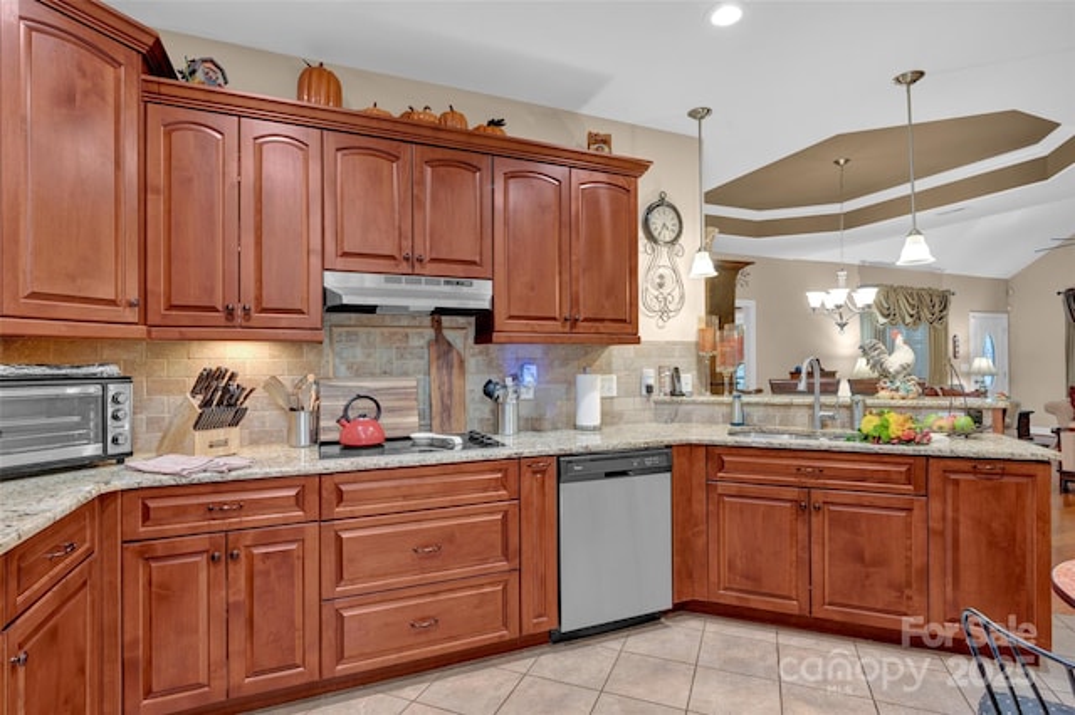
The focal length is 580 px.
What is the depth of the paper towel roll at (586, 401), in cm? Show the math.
Endpoints: (588, 373), (588, 430)
Physical span ≈ 31.0 cm
Span in the image = 430 - 373 = 57 px
Depth = focal length * physical span / span in the image = 580 * 31.0 / 57 = 315.4 cm
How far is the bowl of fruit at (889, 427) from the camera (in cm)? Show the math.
Endpoints: (857, 431), (929, 431)
Physical span ≈ 33.1 cm
Span in the image = 929 - 857 = 72 px
Depth = focal length * physical span / span in the image = 580 * 33.1 / 72 = 266.6 cm
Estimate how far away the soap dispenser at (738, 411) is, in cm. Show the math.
Endpoints: (737, 392), (737, 427)
Physical span ≈ 20.0 cm
Span in the image = 427 - 392 = 35 px
Depth = focal length * physical span / span in the image = 580 * 20.0 / 35 = 331.4 cm
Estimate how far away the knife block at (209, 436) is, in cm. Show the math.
Endpoints: (157, 443), (241, 443)
Physical span ≈ 33.6 cm
Span in the image = 241 - 157 = 84 px
Depth = focal length * physical span / span in the image = 580 * 33.6 / 84 = 232.0 cm
